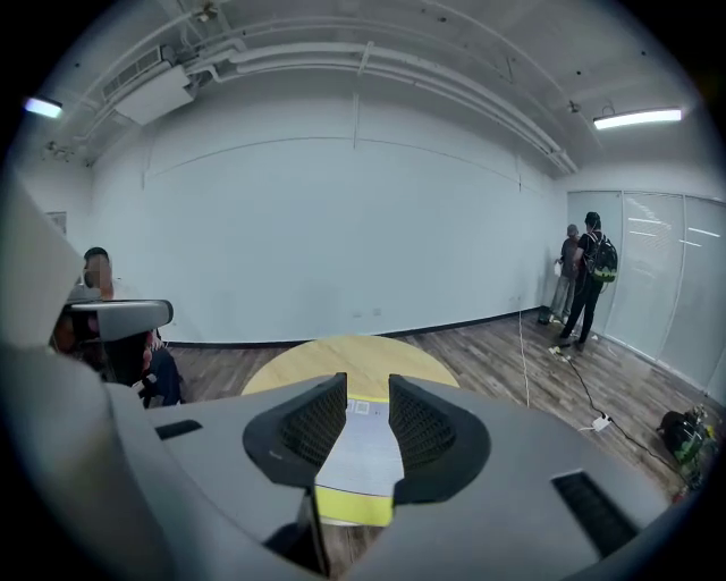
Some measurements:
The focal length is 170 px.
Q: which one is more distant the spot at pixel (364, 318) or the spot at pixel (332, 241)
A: The spot at pixel (364, 318).
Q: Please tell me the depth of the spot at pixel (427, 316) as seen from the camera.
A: 2.00 meters.
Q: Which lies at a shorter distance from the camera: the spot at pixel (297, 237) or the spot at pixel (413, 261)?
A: The spot at pixel (297, 237).
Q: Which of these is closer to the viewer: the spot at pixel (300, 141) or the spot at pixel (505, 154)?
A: The spot at pixel (300, 141).
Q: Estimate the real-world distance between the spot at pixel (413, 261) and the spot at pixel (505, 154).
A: 2.18 meters.
